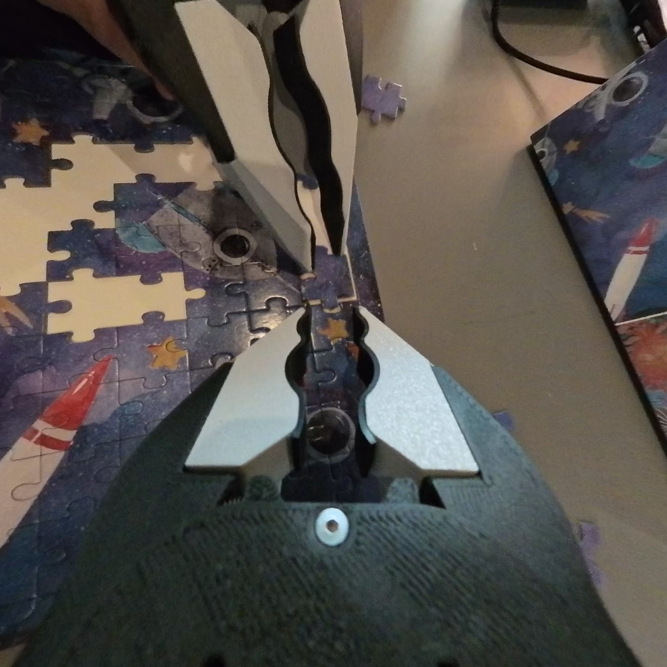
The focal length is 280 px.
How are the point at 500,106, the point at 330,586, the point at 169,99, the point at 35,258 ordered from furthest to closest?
the point at 500,106, the point at 169,99, the point at 35,258, the point at 330,586

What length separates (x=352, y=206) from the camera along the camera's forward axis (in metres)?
0.178

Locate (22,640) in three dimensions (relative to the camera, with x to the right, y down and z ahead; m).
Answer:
(-0.121, 0.119, 0.109)

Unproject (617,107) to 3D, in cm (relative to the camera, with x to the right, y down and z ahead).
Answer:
(17.8, -14.2, 17.6)

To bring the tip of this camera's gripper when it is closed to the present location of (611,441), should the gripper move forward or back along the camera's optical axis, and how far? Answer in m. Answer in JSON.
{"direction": "forward", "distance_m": 0.020}

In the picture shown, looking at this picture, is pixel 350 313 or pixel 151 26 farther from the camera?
pixel 350 313

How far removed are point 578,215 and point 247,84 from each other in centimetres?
22.2

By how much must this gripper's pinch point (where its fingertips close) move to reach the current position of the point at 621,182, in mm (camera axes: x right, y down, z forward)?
(183, -82, 25)

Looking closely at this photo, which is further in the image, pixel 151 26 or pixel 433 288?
pixel 433 288

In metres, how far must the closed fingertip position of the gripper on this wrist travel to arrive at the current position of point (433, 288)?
0.068

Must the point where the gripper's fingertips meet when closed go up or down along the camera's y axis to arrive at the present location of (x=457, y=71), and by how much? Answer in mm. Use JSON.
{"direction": "up", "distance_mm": 192}

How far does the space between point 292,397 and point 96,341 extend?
11.8 centimetres

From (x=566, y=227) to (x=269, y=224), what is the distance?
215mm

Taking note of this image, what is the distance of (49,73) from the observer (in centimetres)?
16.1

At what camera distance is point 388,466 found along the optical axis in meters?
0.070

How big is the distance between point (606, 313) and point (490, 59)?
22.2 centimetres

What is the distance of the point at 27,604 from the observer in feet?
0.365

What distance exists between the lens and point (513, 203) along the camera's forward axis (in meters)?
0.201

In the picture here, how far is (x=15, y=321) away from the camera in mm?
132

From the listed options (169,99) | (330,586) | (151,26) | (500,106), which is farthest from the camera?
(500,106)

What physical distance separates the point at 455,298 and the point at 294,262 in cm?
10.3

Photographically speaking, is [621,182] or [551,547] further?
[621,182]

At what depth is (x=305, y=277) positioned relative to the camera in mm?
162

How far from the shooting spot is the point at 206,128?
97 mm

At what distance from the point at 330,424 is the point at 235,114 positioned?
13.9 cm

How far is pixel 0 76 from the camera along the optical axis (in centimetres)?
15.6

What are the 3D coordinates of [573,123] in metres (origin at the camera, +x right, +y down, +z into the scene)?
(0.164, -0.143, 0.191)
